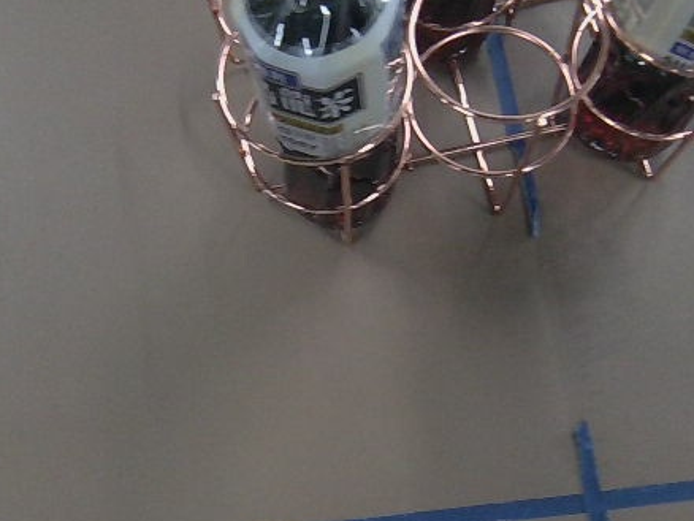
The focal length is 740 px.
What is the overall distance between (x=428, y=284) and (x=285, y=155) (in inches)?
4.51

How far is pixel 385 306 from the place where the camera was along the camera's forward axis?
420 mm

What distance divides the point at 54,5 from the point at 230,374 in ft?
0.931

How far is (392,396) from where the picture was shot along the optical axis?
0.405m

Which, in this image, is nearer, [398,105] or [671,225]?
[398,105]

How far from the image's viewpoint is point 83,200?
455 millimetres

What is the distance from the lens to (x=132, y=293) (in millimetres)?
434

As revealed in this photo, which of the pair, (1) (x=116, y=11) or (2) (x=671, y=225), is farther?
(1) (x=116, y=11)

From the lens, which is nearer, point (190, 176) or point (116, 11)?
point (190, 176)

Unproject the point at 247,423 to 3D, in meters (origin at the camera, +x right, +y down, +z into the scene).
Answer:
(-0.055, 0.091, 0.406)

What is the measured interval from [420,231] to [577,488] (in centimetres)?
16.4

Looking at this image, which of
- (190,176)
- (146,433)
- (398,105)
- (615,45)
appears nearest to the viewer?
(398,105)

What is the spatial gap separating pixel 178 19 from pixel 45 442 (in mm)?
280

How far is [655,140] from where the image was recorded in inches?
16.08

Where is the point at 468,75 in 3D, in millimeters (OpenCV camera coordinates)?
(74, -113, 465)

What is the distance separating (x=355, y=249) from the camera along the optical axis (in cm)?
43.2

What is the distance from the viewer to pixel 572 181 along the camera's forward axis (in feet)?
1.426

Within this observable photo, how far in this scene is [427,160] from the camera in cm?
44.2

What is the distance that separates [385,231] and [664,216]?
6.13 inches

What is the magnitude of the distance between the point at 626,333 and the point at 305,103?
0.221 m

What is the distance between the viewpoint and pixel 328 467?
0.395 m

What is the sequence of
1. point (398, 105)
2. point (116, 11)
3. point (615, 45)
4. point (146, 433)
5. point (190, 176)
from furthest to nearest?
point (116, 11) → point (190, 176) → point (146, 433) → point (615, 45) → point (398, 105)

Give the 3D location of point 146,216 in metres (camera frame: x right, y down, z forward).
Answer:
(-0.123, -0.027, 0.449)
